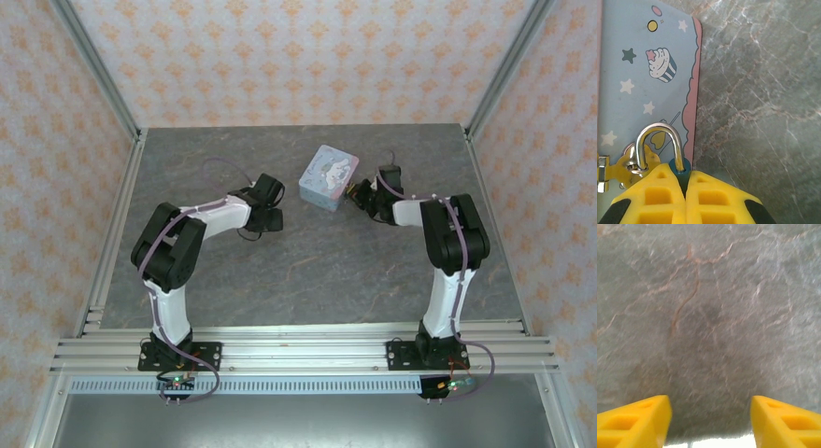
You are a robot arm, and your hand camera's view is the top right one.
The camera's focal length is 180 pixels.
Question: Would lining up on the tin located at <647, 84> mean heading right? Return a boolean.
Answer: false

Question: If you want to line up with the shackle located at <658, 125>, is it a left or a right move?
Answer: left

